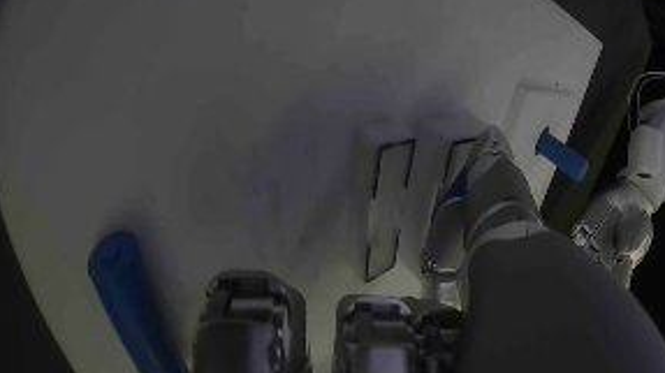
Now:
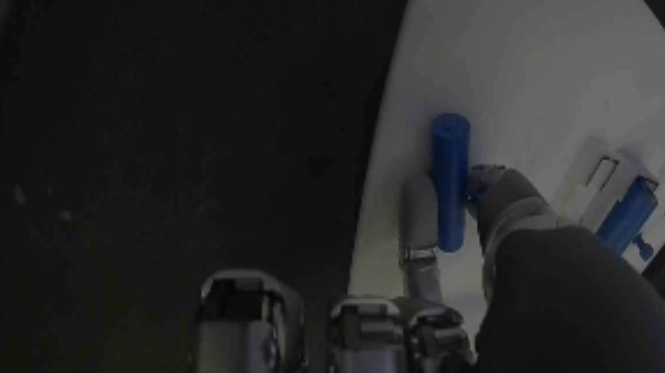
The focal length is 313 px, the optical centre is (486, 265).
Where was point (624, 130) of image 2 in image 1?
[423, 88]
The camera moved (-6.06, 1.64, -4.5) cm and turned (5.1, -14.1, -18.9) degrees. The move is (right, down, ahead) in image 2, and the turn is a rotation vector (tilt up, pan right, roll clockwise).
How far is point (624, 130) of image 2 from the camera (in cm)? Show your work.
Same point in image 1: (423, 88)
Lens distortion: too large to triangulate
Estimated depth: about 17.2 cm
